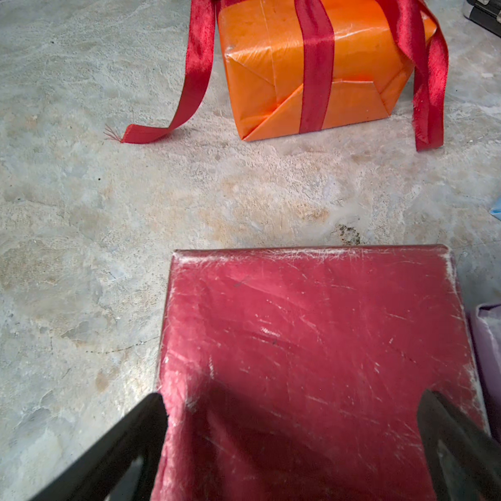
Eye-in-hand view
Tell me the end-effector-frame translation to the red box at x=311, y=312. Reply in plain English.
My fingers reach the red box once I move 10 millimetres right, 11 millimetres up and 34 millimetres forward.
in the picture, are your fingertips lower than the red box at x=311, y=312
Yes.
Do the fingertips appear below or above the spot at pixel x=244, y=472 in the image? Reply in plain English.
The fingertips appear above the spot at pixel x=244, y=472 in the image.
